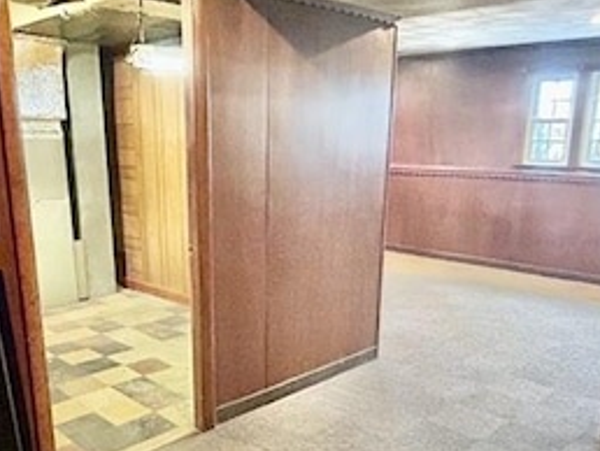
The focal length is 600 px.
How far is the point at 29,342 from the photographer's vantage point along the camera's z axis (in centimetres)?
232

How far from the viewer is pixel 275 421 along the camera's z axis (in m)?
3.16

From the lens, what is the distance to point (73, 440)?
2.94 m

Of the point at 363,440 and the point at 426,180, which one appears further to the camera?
the point at 426,180

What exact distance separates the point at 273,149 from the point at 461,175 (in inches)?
180

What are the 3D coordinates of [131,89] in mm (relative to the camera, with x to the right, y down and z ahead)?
(-1526, -1168, 5535)

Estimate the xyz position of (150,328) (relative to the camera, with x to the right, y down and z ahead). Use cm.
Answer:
(-124, 87, 481)

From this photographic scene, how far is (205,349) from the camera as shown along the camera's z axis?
9.94 feet

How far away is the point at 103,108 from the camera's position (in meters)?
5.68

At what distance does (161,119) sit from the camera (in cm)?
532

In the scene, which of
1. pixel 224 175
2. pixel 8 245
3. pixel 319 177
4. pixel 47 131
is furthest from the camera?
pixel 47 131

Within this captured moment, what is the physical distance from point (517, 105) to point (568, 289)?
208 cm

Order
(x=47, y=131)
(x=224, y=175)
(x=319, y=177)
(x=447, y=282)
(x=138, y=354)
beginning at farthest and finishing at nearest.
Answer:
(x=447, y=282), (x=47, y=131), (x=138, y=354), (x=319, y=177), (x=224, y=175)

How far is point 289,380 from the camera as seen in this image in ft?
11.5

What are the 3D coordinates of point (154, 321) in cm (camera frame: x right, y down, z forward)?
(-125, 85, 500)

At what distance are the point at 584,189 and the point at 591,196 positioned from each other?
0.10 metres

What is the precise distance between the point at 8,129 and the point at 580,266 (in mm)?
5898

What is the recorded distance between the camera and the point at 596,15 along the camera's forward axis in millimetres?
5175

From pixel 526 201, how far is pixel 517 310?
1762 mm

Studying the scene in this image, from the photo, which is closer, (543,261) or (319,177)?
(319,177)

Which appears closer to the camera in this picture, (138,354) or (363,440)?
(363,440)

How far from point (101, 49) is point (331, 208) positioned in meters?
3.11

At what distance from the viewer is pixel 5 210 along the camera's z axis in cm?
222
